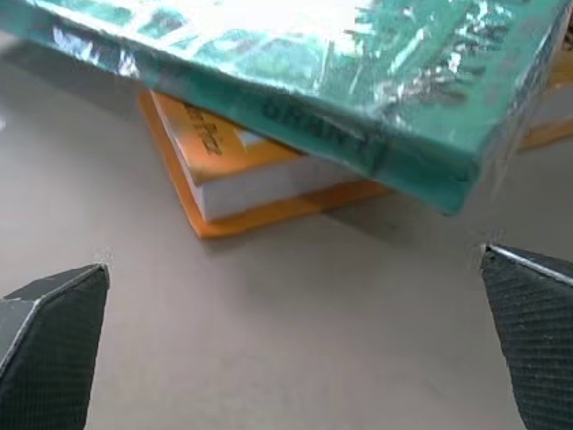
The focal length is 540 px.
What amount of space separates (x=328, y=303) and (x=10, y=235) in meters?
0.115

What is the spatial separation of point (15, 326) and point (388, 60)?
0.477ft

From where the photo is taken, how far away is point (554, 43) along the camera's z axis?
20.2 centimetres

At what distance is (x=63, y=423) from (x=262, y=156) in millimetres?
120

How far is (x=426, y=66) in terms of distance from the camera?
177mm

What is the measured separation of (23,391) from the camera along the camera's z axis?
0.206ft

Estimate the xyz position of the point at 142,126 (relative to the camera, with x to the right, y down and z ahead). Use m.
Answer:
(-0.061, -0.037, 0.225)

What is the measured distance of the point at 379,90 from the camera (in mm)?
169

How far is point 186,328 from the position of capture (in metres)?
0.167

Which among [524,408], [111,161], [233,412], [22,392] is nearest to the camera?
[22,392]

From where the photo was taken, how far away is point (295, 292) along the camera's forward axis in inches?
7.03

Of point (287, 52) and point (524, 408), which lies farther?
point (287, 52)

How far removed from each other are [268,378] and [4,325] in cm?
10.3

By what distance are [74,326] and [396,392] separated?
0.108m

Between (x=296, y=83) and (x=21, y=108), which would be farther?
(x=21, y=108)

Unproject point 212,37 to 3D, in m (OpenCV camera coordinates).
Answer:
(-0.026, -0.061, 0.189)

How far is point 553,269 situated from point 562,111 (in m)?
0.167

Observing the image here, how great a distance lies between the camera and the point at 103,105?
0.763 feet

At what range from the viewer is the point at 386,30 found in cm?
19.0

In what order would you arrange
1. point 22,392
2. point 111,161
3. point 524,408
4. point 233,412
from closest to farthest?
point 22,392, point 524,408, point 233,412, point 111,161

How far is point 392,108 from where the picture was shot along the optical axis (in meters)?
0.163

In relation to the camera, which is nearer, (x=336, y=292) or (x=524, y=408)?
(x=524, y=408)

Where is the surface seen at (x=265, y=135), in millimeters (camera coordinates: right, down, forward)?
(-7, -26, 183)
